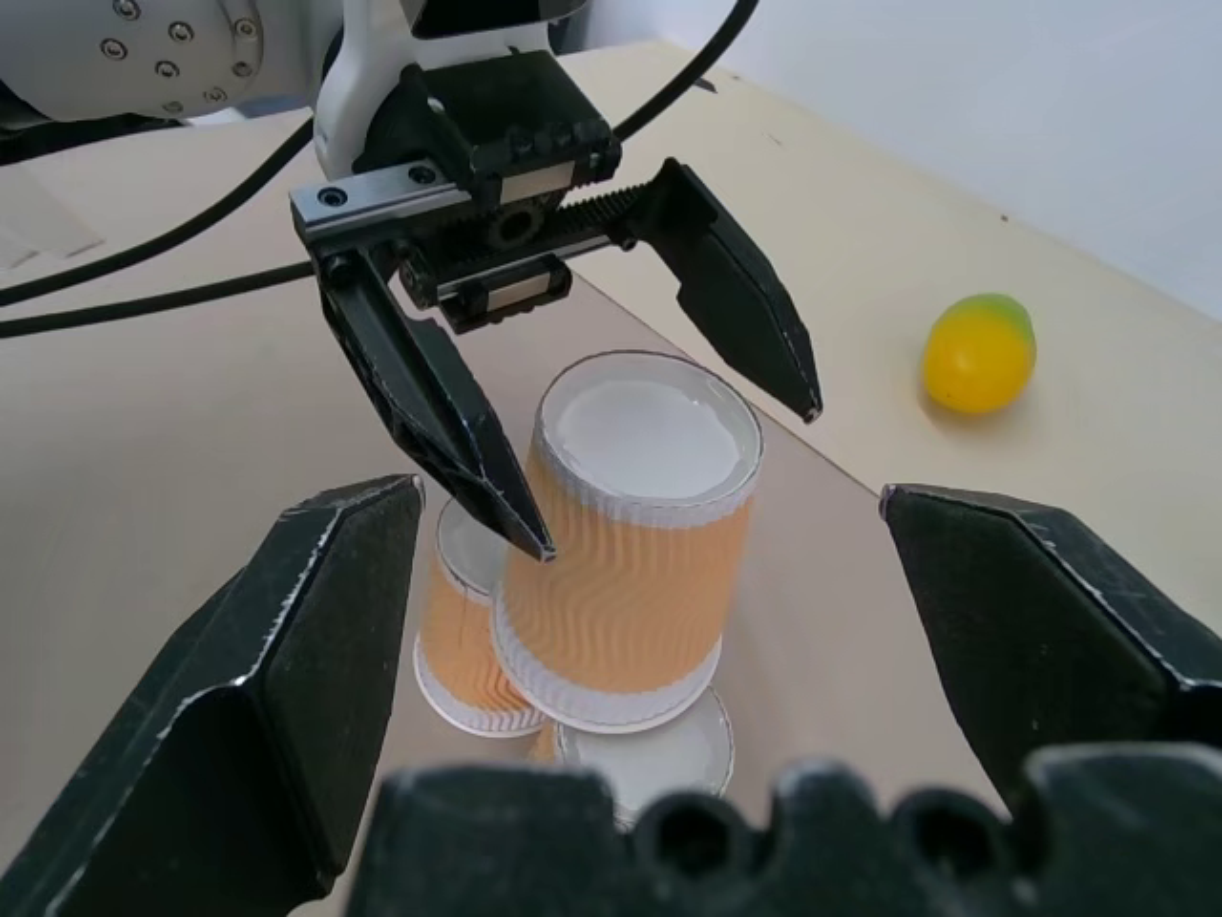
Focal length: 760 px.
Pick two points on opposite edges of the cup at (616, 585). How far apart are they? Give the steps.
Real size ~ 10.2 cm
Edges: (585, 728), (668, 355)
Size in the image = sqrt((668 - 585)**2 + (728 - 355)**2) = 382 px
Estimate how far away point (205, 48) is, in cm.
19.8
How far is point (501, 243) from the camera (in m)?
0.175
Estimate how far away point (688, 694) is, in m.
0.211
